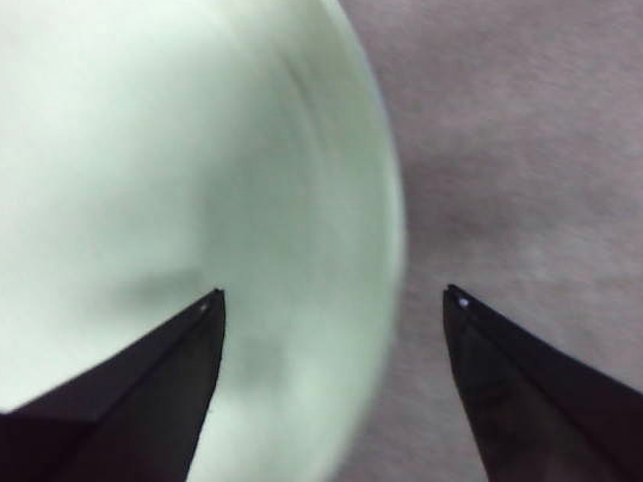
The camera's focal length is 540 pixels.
How big is the sideways gap from the hand to the plate located at column 124, row 148, and which way? Answer in a sentence. -> The left-right offset of the plate located at column 124, row 148 with respect to the end effector is 67 millimeters to the left.
Up or down, and how much, to bring the fingers in line with the plate located at column 124, row 148 in the wrist camera picture? Answer in a sentence. -> In the end effector's frame, the plate located at column 124, row 148's up/down displacement from the approach line is 25 millimeters up.
I want to know how far the plate located at column 124, row 148 is from the camera. Answer in a sentence. -> From the viewpoint of this photo, the plate located at column 124, row 148 is 174 millimeters away.
